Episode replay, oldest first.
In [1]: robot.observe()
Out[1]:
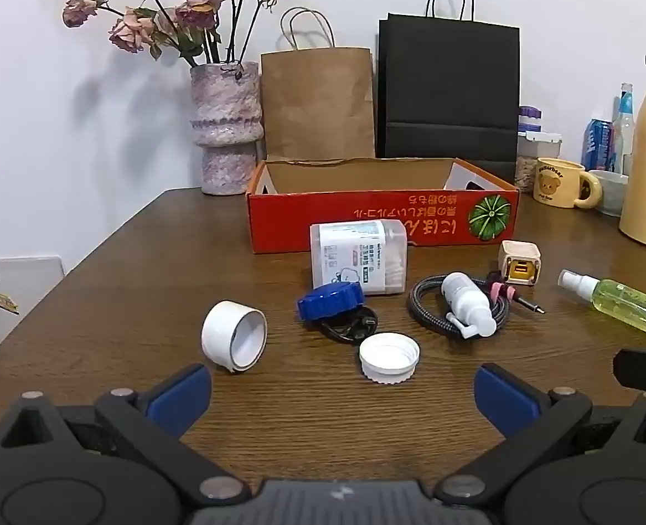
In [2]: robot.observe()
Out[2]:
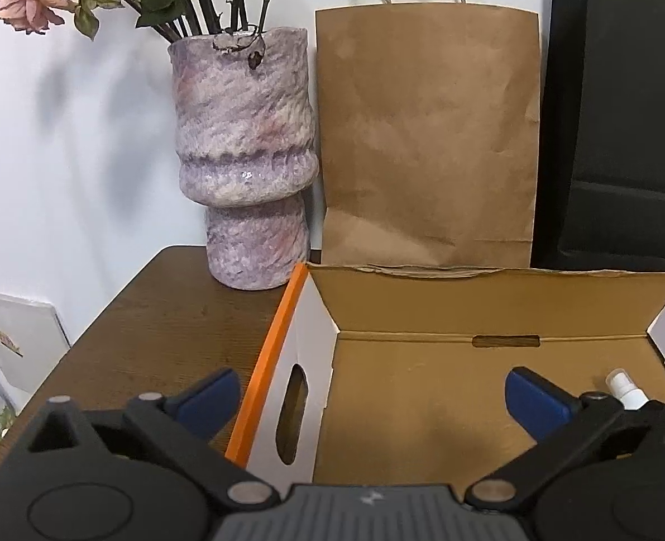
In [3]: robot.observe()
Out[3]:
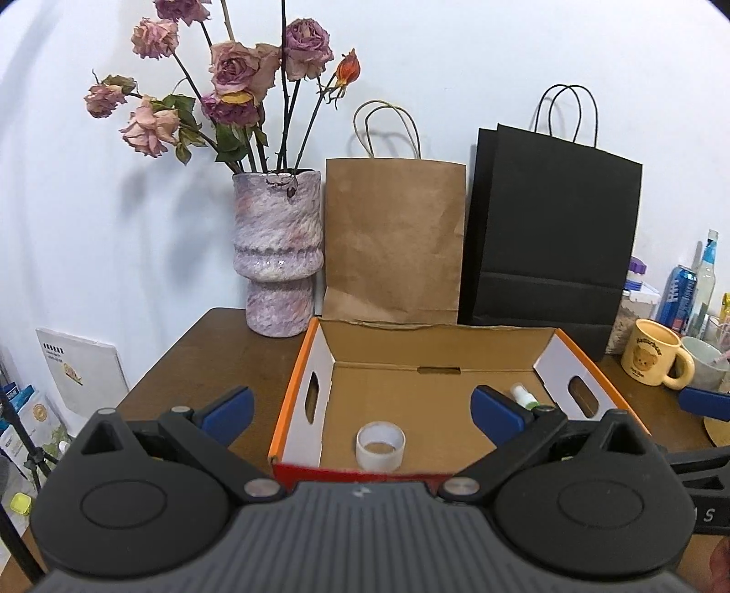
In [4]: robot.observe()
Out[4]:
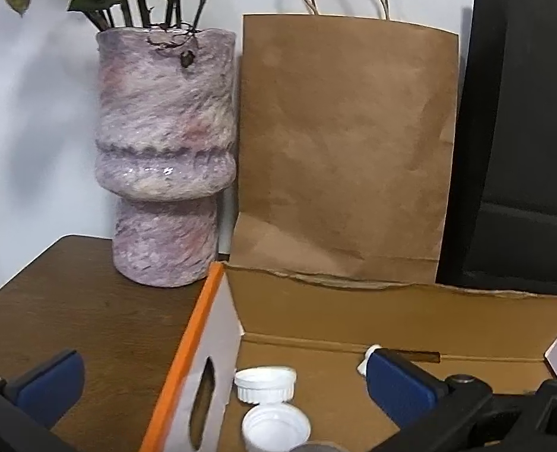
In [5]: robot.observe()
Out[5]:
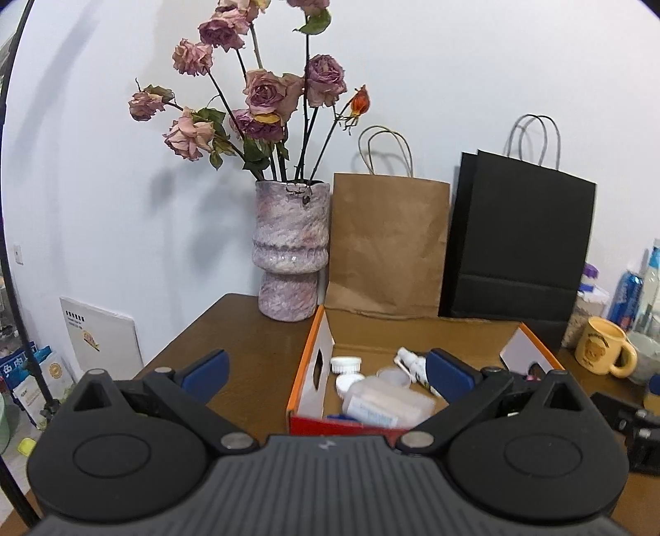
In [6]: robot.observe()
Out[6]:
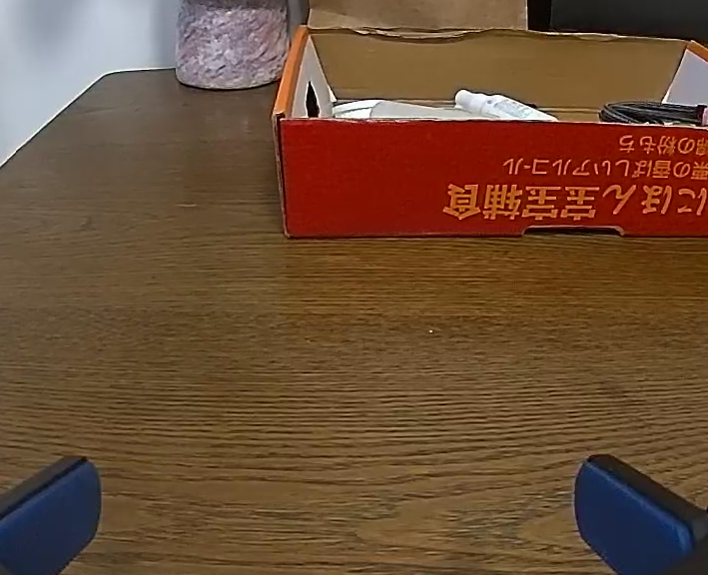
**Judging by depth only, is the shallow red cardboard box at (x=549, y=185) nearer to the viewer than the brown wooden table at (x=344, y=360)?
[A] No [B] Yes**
[A]

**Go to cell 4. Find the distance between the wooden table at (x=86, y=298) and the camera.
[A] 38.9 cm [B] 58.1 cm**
[A]

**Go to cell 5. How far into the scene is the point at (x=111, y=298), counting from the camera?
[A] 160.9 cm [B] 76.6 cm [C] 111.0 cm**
[B]

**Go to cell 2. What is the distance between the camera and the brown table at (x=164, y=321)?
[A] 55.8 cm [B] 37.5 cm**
[B]

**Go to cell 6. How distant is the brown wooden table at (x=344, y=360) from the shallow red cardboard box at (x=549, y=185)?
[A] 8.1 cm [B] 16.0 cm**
[B]

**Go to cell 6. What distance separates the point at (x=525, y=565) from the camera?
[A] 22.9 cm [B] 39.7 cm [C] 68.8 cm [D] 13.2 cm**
[A]

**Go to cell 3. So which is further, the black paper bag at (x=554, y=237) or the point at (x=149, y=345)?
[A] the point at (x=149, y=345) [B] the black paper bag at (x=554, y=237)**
[A]

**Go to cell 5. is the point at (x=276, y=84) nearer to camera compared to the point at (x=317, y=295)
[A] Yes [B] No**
[A]

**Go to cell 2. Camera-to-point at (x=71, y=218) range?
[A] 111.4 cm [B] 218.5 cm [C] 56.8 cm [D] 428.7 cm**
[C]

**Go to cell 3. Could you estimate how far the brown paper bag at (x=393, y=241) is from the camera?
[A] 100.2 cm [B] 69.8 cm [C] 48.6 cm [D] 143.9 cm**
[C]

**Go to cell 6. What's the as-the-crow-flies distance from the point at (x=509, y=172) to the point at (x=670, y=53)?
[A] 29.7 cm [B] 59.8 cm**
[A]

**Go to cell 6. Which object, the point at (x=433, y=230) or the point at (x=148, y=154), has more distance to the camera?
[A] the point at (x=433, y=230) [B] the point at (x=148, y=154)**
[B]

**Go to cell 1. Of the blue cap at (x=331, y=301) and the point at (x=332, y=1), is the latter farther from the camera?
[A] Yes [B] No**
[A]

